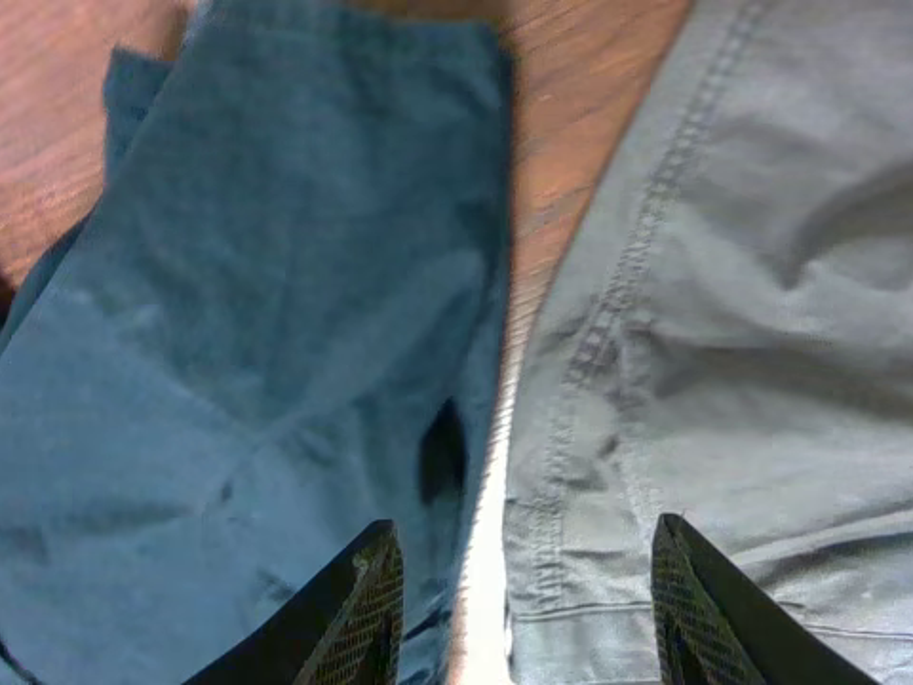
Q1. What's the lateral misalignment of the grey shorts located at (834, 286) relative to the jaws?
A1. right: 0.117 meters

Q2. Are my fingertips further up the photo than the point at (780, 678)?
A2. yes

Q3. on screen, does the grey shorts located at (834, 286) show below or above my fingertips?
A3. above

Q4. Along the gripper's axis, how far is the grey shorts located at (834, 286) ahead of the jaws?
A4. 0.149 meters

